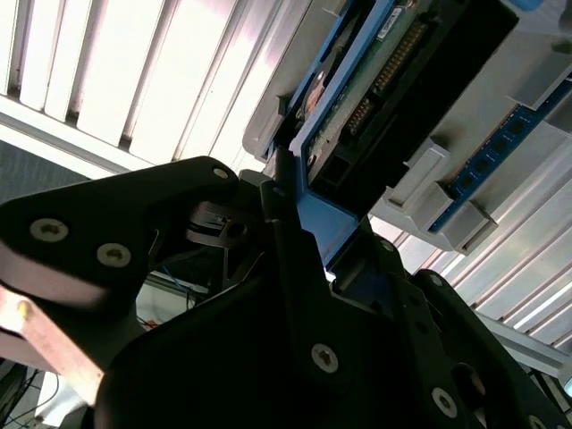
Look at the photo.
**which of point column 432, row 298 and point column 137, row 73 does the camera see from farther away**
point column 137, row 73

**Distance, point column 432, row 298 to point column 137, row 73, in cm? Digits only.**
23.0

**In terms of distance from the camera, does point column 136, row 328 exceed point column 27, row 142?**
no

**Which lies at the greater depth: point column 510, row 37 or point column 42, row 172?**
point column 42, row 172

